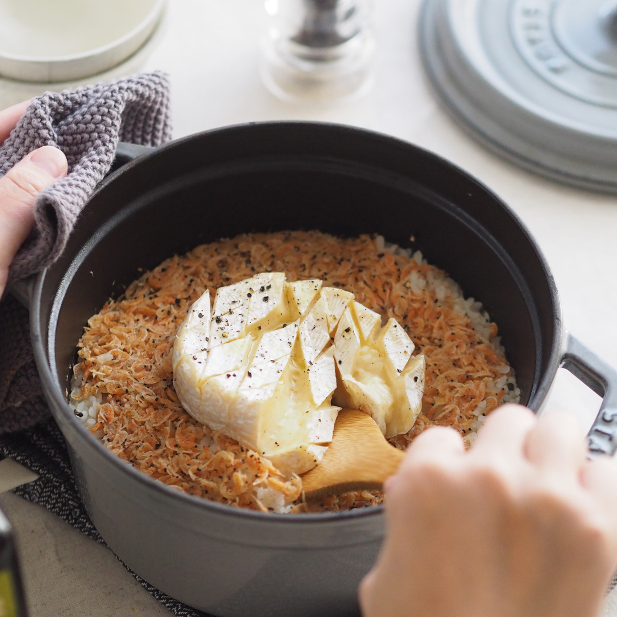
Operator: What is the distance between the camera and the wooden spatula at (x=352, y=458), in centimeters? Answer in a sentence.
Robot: The estimated depth of the wooden spatula at (x=352, y=458) from the camera is 40.3 cm.
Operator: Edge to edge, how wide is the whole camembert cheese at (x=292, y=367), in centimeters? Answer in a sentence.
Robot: For the whole camembert cheese at (x=292, y=367), the width is 10.2 cm.
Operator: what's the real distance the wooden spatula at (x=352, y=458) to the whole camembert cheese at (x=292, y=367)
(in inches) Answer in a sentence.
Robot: The distance separating the wooden spatula at (x=352, y=458) and the whole camembert cheese at (x=292, y=367) is roughly 2.0 in.
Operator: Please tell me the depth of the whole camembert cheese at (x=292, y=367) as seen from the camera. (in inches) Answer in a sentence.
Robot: From the lens, the whole camembert cheese at (x=292, y=367) is about 17.1 in away.
